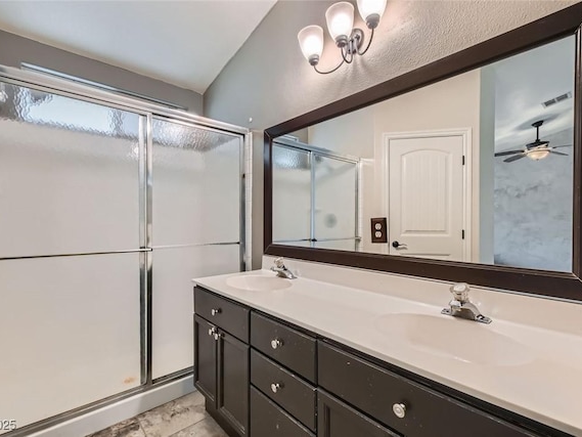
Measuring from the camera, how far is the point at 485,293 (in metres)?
1.04

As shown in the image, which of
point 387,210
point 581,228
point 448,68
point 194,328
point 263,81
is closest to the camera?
point 581,228

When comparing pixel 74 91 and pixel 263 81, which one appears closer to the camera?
pixel 74 91

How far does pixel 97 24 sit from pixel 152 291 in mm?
1870

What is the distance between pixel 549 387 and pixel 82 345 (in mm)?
2037

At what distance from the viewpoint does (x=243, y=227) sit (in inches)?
89.8

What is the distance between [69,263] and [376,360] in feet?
5.44

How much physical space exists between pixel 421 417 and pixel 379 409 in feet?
0.39

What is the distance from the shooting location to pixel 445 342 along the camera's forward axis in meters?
1.01

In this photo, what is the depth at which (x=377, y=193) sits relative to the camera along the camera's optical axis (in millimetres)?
1424

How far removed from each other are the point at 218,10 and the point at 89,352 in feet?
7.71

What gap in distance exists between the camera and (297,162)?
1.90 metres

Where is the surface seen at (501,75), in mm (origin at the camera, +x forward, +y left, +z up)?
(1052, -763, 519)

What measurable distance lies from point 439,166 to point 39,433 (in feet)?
7.72

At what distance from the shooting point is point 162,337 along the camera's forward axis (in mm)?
1910

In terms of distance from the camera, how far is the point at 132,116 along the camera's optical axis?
1758mm

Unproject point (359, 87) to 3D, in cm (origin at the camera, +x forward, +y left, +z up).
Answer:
(149, -35, 68)

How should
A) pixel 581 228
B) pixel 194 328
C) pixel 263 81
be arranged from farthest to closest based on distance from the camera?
1. pixel 263 81
2. pixel 194 328
3. pixel 581 228

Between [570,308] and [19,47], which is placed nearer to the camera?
[570,308]

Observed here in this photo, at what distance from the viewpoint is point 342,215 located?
5.30ft

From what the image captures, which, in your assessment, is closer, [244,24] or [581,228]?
[581,228]

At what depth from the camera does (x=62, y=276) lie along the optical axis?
5.04ft

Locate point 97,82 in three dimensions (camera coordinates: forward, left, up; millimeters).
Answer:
(2290, 1576, 1106)
